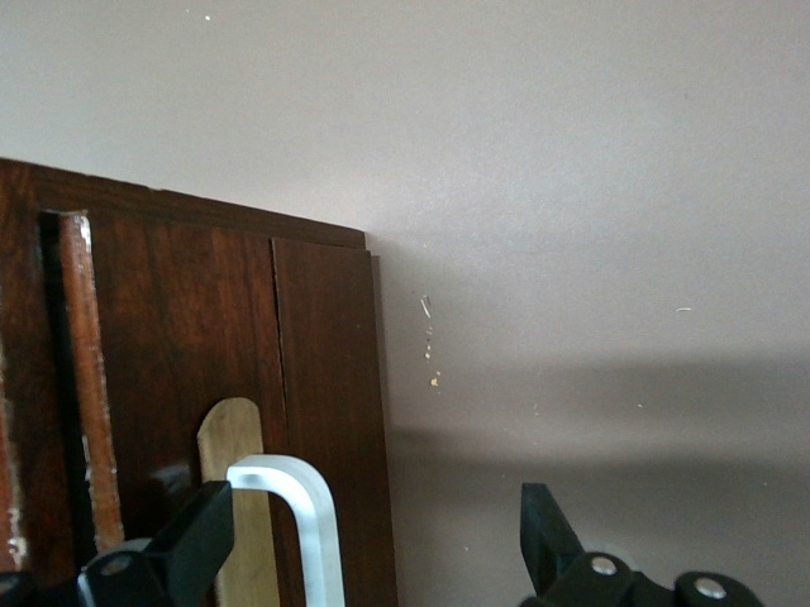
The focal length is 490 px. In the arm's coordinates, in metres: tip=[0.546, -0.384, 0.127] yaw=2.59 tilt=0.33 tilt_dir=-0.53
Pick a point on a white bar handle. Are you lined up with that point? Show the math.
White bar handle: pixel (304, 526)
Where the gripper would land: (466, 390)
Error right in the picture ≈ -0.018 m
Error up in the picture ≈ -0.005 m
Picture right, in the arm's axes = (cos(yaw), sin(yaw)) = (cos(2.59), sin(2.59)) = (-0.852, 0.524)
Picture up, in the arm's axes = (-sin(yaw), cos(yaw)) = (-0.524, -0.852)
Move = error right · picture right + error up · picture up = -0.018 · (-0.852, 0.524) + (-0.005) · (-0.524, -0.852) = (0.018, -0.005) m
Target = tip + move = (0.546, -0.384) + (0.018, -0.005) = (0.564, -0.389) m
Distance to move = √(0.018² + (-0.005)²) = 0.019 m
Lined up (within 0.02 m)? 0.019 < 0.02, so yes
